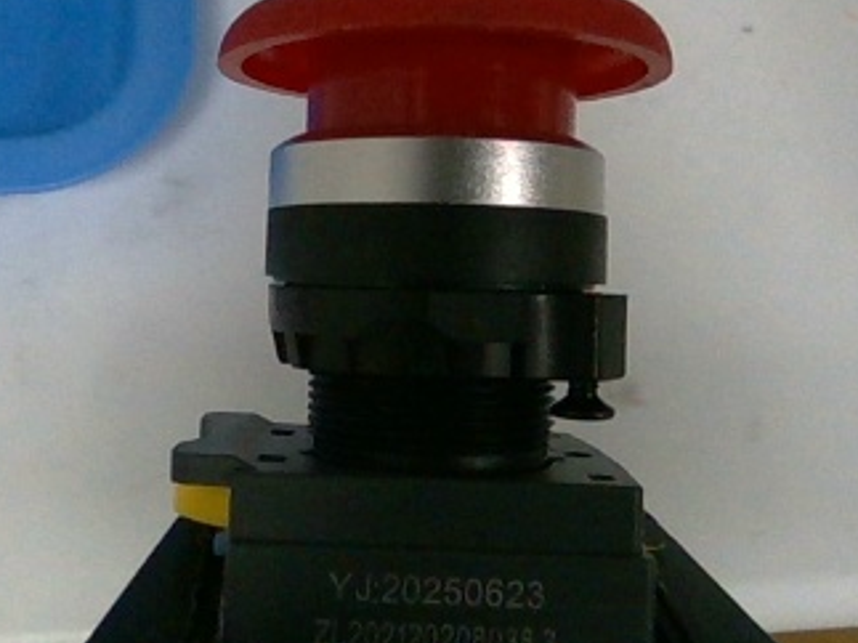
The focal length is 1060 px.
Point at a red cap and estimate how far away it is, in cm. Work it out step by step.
Location: (391, 51)
Endpoints: (221, 51), (670, 56)
Size in the image = sqrt((670 - 221)^2 + (56 - 51)^2) = 449 px
Real size ≈ 3.5 cm
Depth = focal length * real size / size in the image = 1060 * 3.5 / 449 = 8.3 cm
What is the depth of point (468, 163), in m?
0.079
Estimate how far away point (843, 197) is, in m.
0.260
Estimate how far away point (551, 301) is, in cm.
8.0
